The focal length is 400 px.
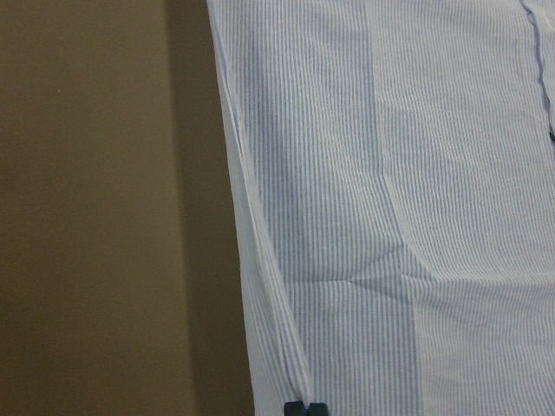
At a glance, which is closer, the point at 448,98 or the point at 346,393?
the point at 346,393

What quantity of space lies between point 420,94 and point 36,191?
242mm

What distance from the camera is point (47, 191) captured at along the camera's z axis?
0.21 metres

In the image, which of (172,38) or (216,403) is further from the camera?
(172,38)

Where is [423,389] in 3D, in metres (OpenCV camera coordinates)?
(0.078, 0.097, 0.217)

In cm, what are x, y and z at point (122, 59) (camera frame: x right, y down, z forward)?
(-9.1, -8.8, 23.6)

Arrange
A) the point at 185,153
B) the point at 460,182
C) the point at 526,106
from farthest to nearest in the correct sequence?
the point at 526,106
the point at 460,182
the point at 185,153

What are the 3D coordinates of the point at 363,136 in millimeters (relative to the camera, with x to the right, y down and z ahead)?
(55, -47, 257)

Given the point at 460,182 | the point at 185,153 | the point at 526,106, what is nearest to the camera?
the point at 185,153

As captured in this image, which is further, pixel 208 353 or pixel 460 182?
pixel 460 182

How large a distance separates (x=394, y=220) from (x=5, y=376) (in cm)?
21.4

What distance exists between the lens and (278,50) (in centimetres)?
25.4

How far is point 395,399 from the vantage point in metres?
0.21

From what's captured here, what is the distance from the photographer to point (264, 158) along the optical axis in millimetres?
237

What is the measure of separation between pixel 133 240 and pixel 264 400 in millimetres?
103

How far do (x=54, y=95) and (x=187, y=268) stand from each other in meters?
0.12

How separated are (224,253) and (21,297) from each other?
9.9 centimetres

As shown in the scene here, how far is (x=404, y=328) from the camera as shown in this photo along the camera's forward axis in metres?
0.22

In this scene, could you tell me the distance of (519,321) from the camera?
0.24 metres

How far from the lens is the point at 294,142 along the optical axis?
23.8cm

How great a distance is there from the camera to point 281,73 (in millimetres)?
249

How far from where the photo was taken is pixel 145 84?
9.23 inches
